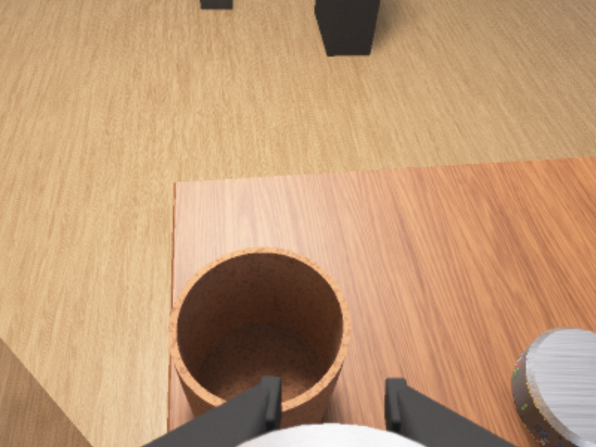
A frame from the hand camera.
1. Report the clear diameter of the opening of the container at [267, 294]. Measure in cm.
9.1
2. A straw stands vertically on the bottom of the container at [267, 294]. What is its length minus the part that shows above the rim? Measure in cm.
8.8
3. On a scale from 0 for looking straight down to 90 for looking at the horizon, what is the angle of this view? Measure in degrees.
37
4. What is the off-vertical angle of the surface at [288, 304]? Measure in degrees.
2
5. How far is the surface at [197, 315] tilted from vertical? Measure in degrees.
1
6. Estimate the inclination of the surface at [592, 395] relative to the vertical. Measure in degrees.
90
